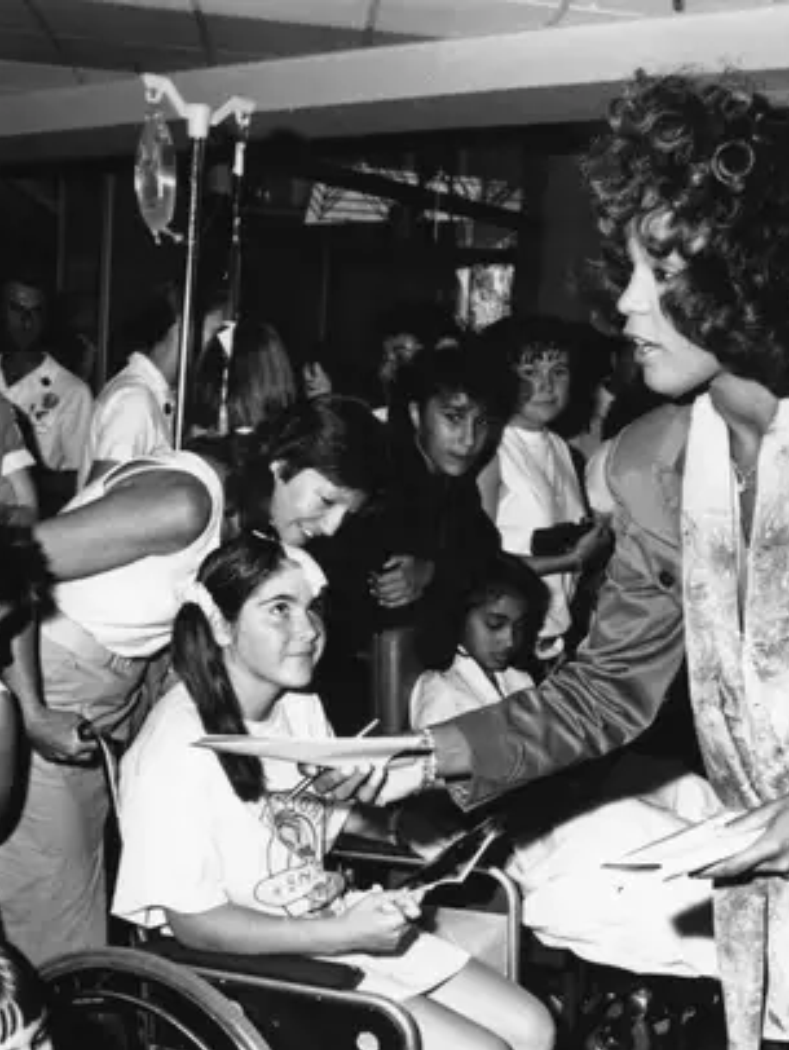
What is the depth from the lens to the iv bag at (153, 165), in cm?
417.2
